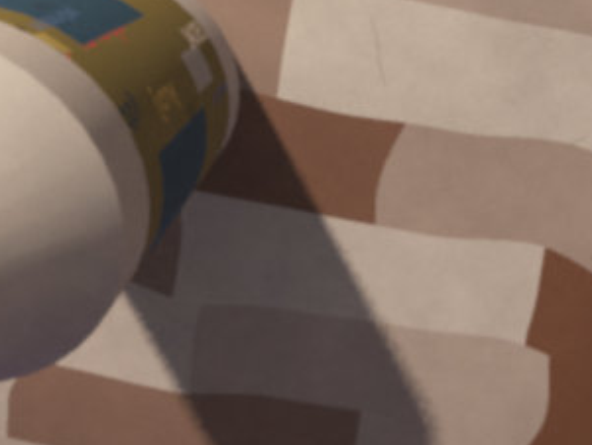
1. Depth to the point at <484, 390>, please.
27.2 cm
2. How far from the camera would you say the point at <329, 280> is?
26.3 cm
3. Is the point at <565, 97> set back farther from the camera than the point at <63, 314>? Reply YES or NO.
YES
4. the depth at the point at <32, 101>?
13.7 cm
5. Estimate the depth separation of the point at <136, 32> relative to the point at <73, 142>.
4.6 cm
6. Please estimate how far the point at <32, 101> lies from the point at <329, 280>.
14.2 cm
